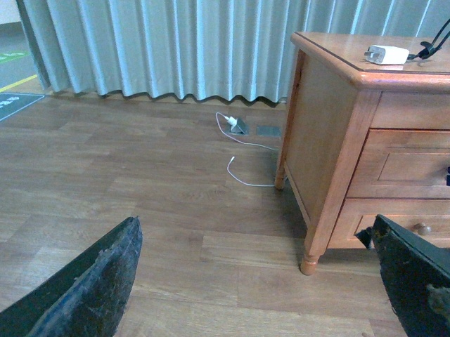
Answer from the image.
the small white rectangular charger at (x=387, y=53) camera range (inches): 17
